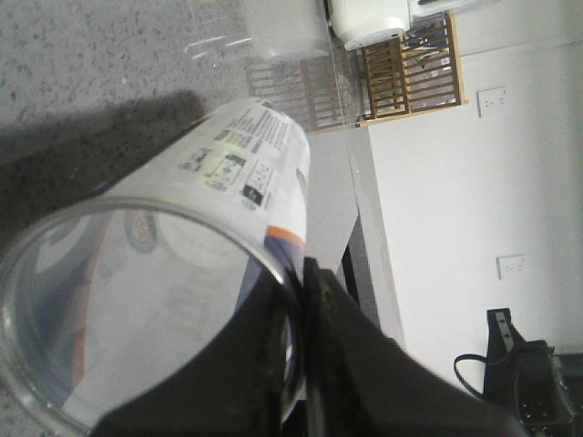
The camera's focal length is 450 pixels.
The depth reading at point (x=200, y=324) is 16 cm.
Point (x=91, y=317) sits 16 cm from the camera.
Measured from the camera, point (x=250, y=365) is 7 cm away.
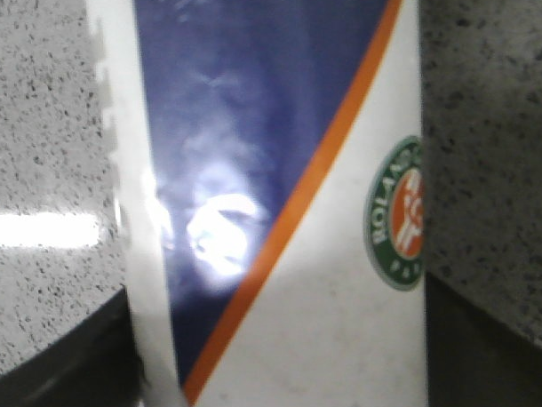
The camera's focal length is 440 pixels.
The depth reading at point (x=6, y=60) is 18 cm.
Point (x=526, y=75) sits 12 cm from the camera.
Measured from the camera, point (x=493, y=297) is 13 cm away.
